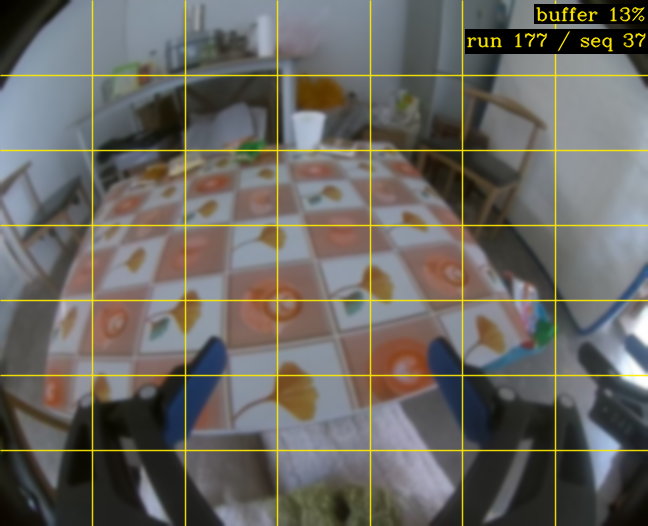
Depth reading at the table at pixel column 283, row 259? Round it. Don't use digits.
Twenty-seven centimetres.
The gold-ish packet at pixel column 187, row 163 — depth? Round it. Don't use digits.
Forty-four centimetres.
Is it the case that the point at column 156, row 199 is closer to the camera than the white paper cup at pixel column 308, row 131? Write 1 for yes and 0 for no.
1
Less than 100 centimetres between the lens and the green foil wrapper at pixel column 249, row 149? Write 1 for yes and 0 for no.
1
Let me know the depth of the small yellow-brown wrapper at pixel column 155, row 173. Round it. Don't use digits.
Forty-four centimetres.
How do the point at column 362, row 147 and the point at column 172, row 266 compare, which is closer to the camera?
The point at column 172, row 266.
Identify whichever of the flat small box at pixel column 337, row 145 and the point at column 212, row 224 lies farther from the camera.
The flat small box at pixel column 337, row 145.
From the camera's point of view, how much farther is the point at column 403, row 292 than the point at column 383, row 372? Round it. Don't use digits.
Six centimetres.
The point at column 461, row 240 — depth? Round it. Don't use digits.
Thirty-two centimetres.
